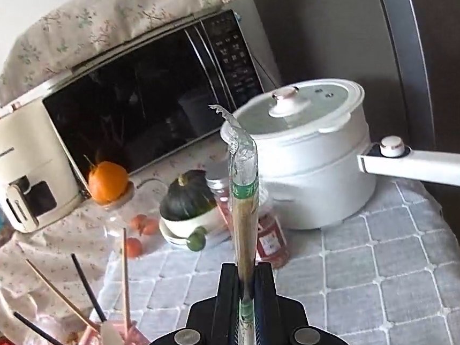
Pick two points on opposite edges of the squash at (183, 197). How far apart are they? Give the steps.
Actual size ≈ 7.7 cm
Opposite edges: (176, 178), (192, 218)
Size in the image = √((192 - 176)² + (218 - 178)²) = 43 px
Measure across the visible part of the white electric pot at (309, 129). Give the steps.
Actual size ≈ 21.6 cm
Opposite edges: (292, 85), (344, 217)
Size in the image = √((344 - 292)² + (217 - 85)²) = 142 px
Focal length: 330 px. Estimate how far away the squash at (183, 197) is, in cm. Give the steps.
Distance from the camera = focal length · actual size / size in the image = 330 · 7.7 / 43 = 59.1 cm
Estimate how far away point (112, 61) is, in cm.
58.1
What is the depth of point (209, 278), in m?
0.51
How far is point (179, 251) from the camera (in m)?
0.59
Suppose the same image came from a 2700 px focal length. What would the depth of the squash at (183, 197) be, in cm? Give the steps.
Distance from the camera = focal length · actual size / size in the image = 2700 · 7.7 / 43 = 483.5 cm
